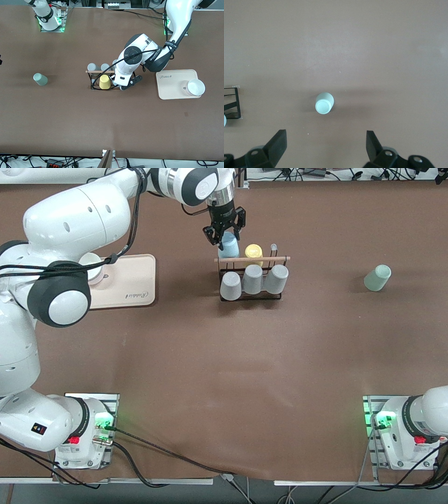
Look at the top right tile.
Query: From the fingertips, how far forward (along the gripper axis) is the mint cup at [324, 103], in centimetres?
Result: 31.3
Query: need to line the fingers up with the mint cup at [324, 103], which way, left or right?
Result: left
